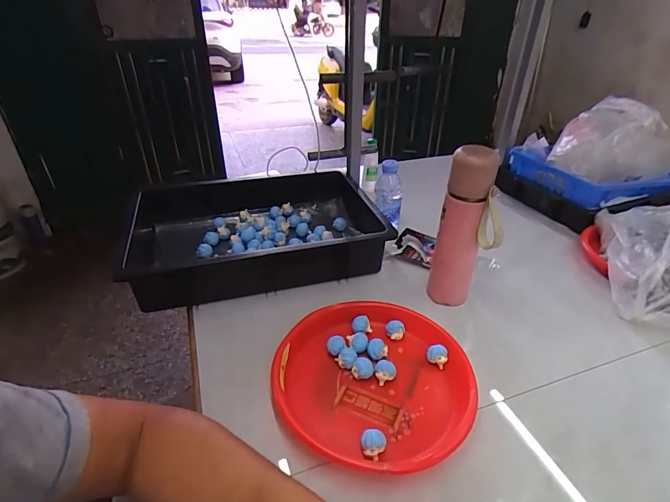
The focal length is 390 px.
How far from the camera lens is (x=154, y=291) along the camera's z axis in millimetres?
589

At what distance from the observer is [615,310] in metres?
0.621

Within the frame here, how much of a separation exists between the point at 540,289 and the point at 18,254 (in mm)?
2053

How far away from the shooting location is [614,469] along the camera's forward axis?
1.405 feet

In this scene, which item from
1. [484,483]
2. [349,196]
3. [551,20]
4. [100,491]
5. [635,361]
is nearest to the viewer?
[100,491]

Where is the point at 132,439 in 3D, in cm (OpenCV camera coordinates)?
(-19.7, 18.4, 37.9)

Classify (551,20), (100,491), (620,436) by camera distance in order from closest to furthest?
(100,491)
(620,436)
(551,20)

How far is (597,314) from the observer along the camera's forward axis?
0.634 metres

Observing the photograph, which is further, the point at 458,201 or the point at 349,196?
the point at 349,196

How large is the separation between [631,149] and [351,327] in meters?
0.736

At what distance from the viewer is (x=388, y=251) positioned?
754 millimetres

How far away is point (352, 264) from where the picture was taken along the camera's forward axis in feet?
2.218

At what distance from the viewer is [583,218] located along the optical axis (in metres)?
0.819

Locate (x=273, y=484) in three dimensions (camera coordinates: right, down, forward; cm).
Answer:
(-5.5, 21.1, 35.0)

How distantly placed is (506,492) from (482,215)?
0.342 m

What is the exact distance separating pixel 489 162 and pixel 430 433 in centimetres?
34.7

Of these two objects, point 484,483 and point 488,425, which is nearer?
point 484,483

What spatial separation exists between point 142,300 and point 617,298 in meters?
0.745

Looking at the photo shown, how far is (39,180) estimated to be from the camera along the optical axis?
1839 mm

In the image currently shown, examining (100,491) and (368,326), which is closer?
(100,491)

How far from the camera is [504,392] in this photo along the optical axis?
0.511 meters

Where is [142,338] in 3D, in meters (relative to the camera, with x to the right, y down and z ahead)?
(-0.742, 0.336, 1.497)

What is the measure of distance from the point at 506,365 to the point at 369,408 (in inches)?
8.44
